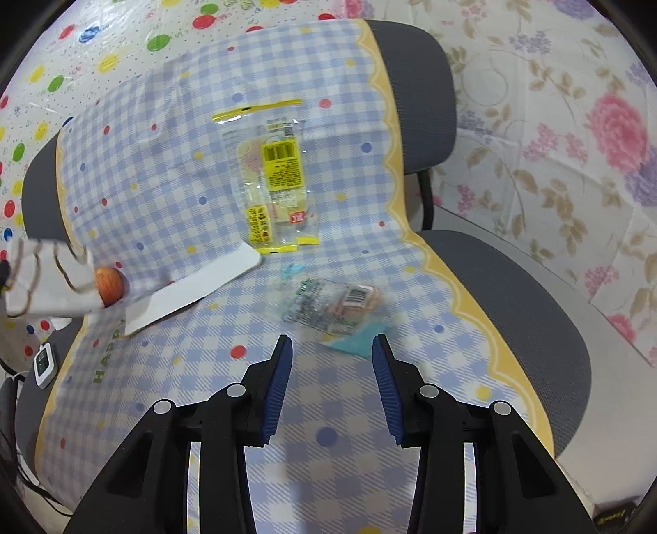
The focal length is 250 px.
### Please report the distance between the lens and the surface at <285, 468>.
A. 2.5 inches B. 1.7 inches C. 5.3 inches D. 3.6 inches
C. 5.3 inches

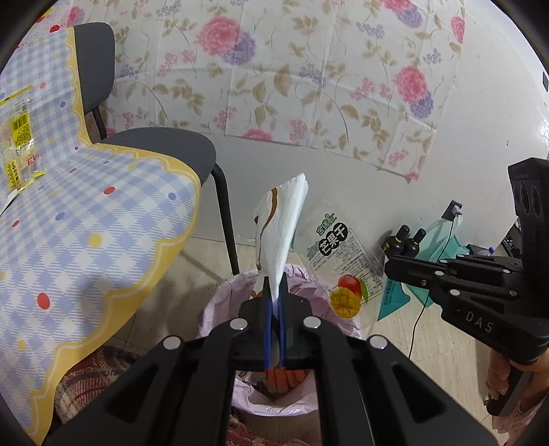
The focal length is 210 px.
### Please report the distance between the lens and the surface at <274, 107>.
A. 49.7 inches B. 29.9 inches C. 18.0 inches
C. 18.0 inches

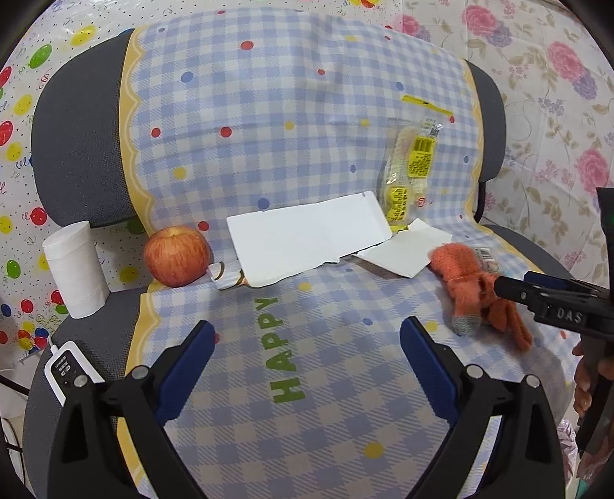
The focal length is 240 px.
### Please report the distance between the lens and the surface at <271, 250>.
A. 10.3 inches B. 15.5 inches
A. 10.3 inches

